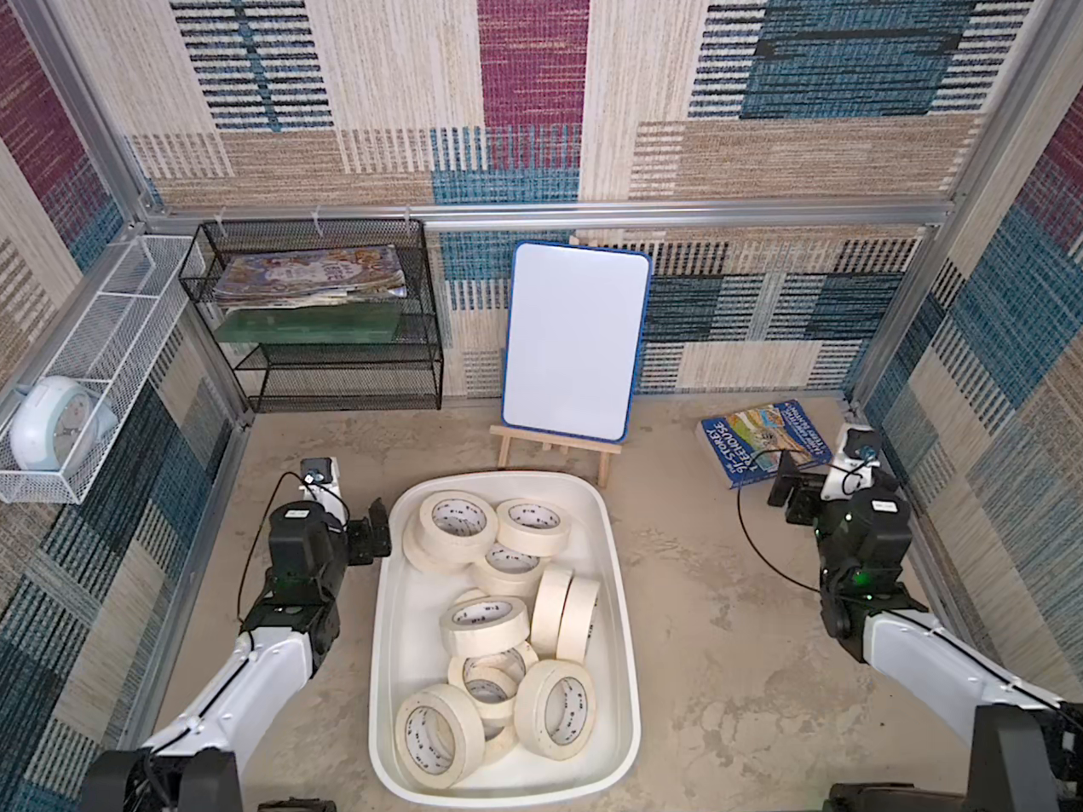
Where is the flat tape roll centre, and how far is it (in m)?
(495, 623), 0.817 m
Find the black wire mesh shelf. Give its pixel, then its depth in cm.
(342, 315), 106.0 cm
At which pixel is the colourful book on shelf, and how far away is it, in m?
(331, 272), 0.878 m
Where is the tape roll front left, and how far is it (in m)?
(441, 726), 0.758 m
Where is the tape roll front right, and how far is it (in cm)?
(557, 701), 85.8 cm
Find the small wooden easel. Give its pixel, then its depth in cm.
(605, 449), 105.7 cm
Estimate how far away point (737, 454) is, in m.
1.12
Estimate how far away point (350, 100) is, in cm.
84.7
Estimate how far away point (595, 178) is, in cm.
94.4
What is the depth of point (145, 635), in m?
0.96
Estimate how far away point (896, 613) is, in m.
0.62
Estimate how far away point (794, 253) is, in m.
1.05
